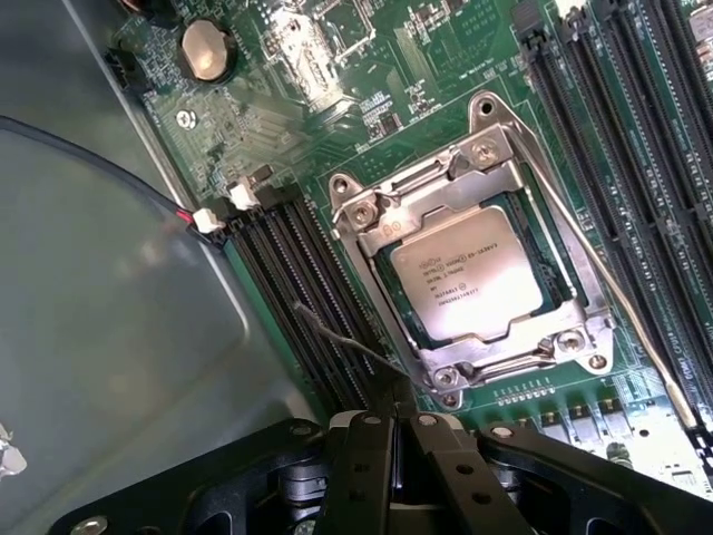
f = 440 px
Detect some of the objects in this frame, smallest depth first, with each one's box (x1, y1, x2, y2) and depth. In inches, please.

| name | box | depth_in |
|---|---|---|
| black memory slot | [643, 0, 713, 142] | 4.5 |
| black memory slot | [602, 9, 713, 403] | 4.7 |
| black memory slot | [561, 11, 713, 401] | 4.9 |
| black memory slot | [524, 32, 699, 402] | 5.1 |
| silver computer processor | [391, 206, 543, 341] | 5.9 |
| green motherboard | [110, 0, 713, 497] | 5.9 |
| metal CPU socket frame | [329, 91, 615, 409] | 6.0 |
| black memory slot | [287, 200, 383, 353] | 6.9 |
| black memory slot | [254, 212, 364, 407] | 7.0 |
| black memory slot | [251, 217, 361, 410] | 7.1 |
| black memory slot | [264, 212, 368, 406] | 7.1 |
| black memory slot | [284, 204, 373, 391] | 7.1 |
| black cable | [293, 302, 411, 380] | 7.3 |
| black memory slot | [233, 230, 345, 414] | 7.3 |

